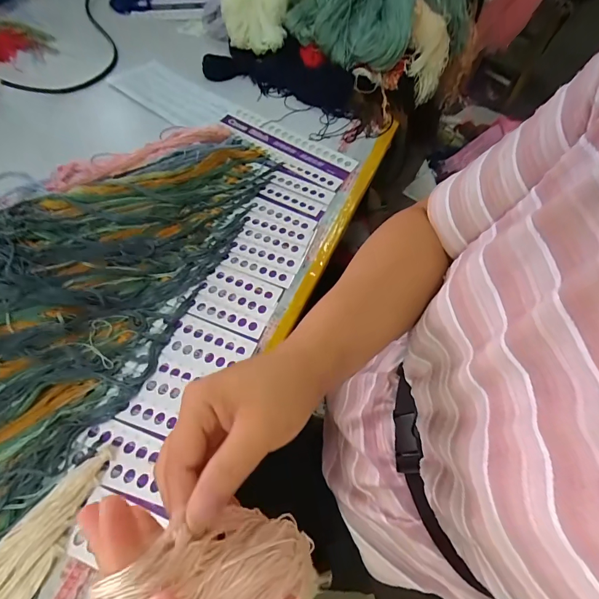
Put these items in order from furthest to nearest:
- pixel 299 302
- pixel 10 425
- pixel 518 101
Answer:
pixel 518 101
pixel 299 302
pixel 10 425

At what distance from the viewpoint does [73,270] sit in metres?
0.382

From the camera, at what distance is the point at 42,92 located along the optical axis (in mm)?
582

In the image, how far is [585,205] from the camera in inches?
7.42

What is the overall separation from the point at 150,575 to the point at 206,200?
432 millimetres

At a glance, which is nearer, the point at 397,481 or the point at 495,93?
the point at 397,481

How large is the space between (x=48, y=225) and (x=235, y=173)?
0.822ft

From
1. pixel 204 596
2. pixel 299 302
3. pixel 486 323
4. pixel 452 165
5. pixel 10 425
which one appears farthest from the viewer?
pixel 452 165

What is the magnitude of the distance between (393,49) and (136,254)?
56.0 centimetres

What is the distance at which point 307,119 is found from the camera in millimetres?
617

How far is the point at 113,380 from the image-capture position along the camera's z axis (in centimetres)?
36.7

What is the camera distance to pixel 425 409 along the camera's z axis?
31.2 cm

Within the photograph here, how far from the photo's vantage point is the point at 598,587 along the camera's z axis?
0.156 metres

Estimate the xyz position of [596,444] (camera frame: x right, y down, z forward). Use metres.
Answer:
(0.138, 0.068, 0.164)

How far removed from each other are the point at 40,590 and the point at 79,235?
329mm

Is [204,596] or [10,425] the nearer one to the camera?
[204,596]

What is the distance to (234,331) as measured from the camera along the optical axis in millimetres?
410

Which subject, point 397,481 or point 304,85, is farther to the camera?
point 304,85

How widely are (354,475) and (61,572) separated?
271mm

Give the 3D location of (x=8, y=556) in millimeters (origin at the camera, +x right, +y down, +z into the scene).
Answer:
(-235, 208, 286)

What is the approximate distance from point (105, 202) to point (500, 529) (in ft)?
1.591

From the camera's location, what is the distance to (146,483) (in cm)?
32.8

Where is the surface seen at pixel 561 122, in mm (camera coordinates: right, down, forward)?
(165, -111, 222)
